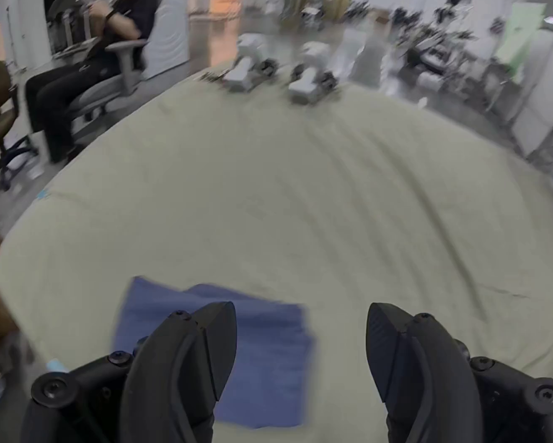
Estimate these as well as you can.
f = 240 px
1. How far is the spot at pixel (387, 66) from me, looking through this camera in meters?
2.93
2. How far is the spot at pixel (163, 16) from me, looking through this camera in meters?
1.40
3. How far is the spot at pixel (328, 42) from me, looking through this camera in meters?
3.40
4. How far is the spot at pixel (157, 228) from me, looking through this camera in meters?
0.38
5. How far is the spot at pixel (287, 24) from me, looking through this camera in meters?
4.09
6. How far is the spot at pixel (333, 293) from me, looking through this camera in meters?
0.34
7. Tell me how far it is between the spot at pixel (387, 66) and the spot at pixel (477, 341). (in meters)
4.01
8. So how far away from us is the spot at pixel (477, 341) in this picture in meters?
0.28
